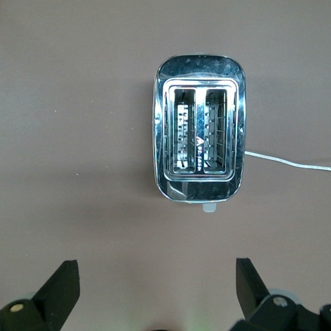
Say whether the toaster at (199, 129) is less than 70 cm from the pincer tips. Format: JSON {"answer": true}
